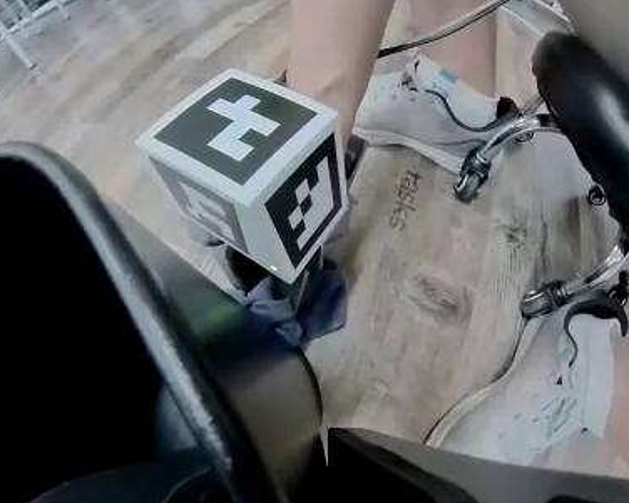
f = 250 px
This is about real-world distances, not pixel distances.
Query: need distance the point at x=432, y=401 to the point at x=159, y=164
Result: 312 mm
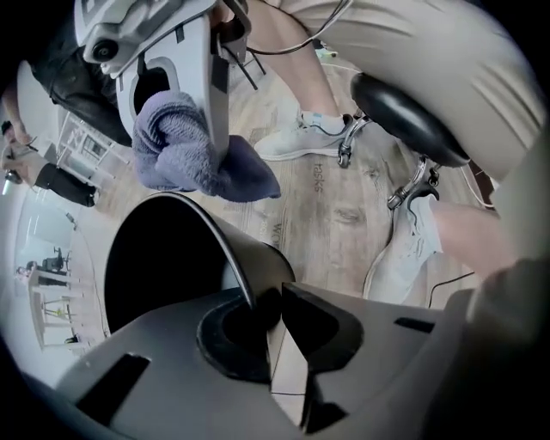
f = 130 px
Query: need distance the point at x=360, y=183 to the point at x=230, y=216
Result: 386 mm
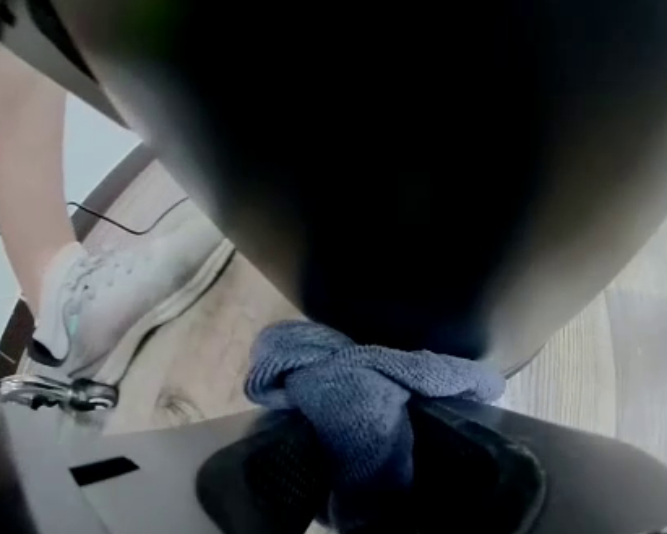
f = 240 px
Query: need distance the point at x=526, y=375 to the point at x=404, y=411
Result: 120 mm
